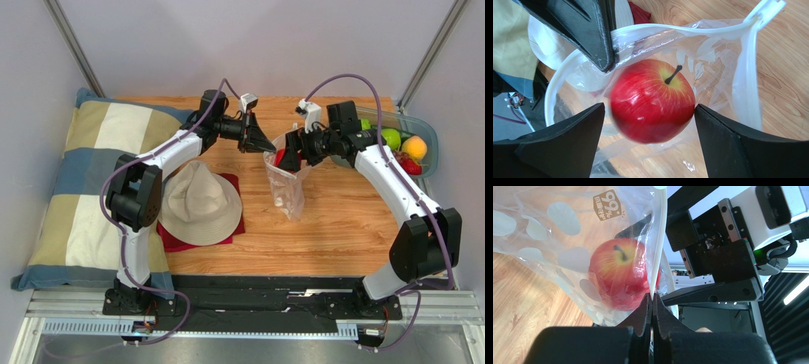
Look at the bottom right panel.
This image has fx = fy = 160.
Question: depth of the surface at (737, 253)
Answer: 163 millimeters

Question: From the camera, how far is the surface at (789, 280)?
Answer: 3127 millimeters

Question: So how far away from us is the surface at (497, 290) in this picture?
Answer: 219 millimeters

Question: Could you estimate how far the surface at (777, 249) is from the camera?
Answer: 217 millimeters

